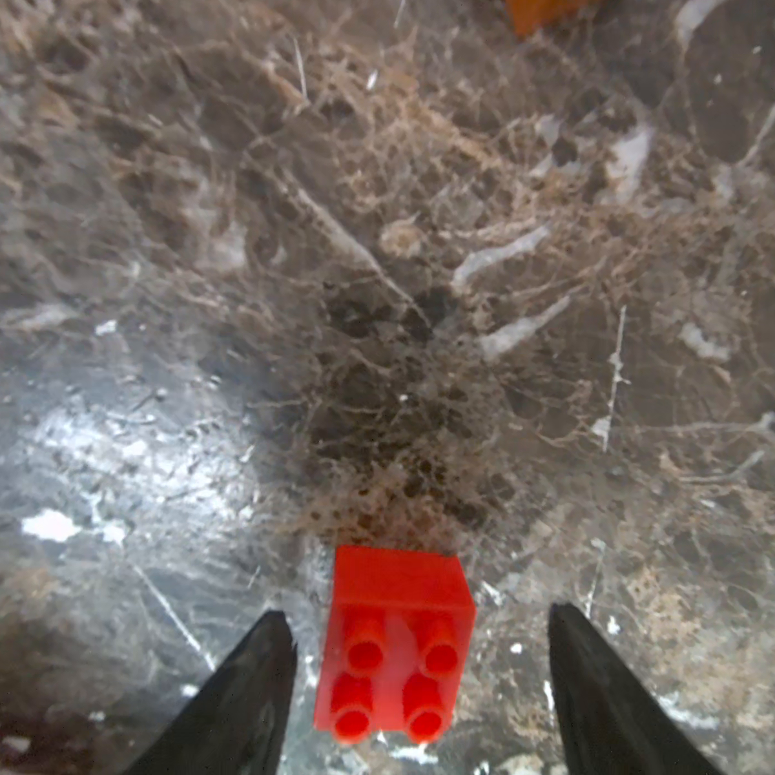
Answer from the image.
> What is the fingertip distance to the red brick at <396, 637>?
Something like 0.007 metres.
